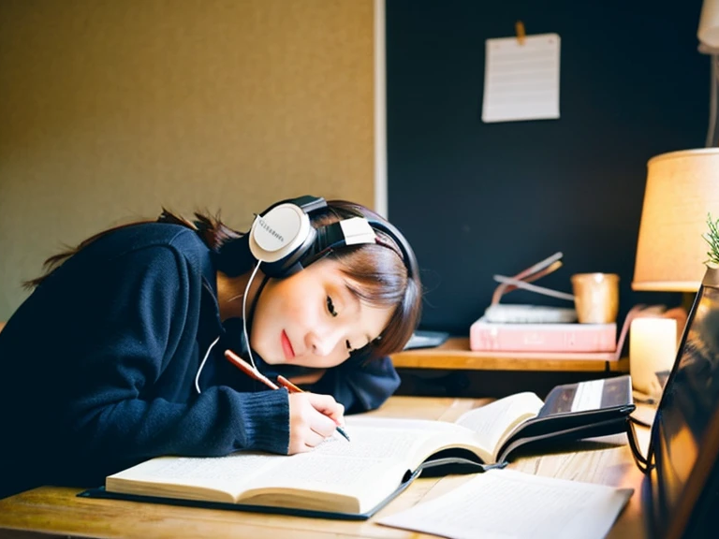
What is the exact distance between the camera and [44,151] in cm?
242

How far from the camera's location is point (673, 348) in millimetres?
1361

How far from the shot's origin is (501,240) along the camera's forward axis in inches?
81.5

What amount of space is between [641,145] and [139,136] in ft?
5.23

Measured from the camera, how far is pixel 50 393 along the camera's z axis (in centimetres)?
96

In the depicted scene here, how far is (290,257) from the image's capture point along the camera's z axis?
1.09 meters

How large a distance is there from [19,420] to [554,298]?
1.47 meters

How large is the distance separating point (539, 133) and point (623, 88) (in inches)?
10.1

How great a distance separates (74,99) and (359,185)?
1.07 m

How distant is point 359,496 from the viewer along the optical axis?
71 cm

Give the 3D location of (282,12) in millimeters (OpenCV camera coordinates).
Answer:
(-246, -819, 2206)

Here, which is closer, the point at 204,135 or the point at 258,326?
the point at 258,326

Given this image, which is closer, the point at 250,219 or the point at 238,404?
the point at 238,404

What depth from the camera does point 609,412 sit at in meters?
0.97

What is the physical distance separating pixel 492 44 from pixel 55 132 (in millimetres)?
1510

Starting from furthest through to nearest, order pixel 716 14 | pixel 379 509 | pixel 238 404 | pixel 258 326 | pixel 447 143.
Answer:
pixel 447 143
pixel 716 14
pixel 258 326
pixel 238 404
pixel 379 509

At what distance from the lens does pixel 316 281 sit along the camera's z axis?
1110 mm

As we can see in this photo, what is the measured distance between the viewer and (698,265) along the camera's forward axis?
52.4 inches

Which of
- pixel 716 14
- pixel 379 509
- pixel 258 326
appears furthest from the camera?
pixel 716 14

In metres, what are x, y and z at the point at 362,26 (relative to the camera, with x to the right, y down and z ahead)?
(0.01, -0.75, 2.13)

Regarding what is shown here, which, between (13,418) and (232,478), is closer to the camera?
(232,478)

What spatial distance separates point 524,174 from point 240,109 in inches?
36.6

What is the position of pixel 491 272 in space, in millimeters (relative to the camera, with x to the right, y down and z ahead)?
(398, 10, 2078)
